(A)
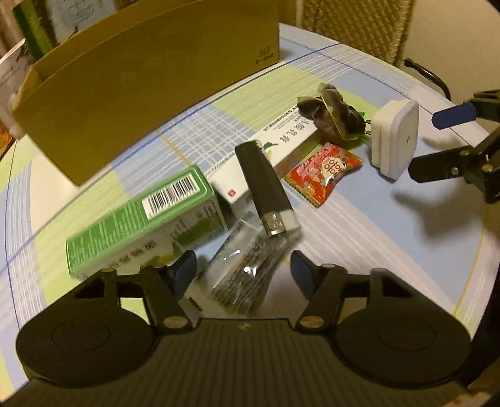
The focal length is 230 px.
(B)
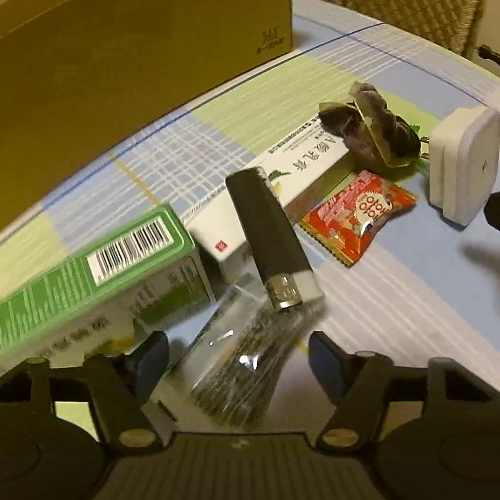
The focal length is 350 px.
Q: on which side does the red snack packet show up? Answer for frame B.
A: right
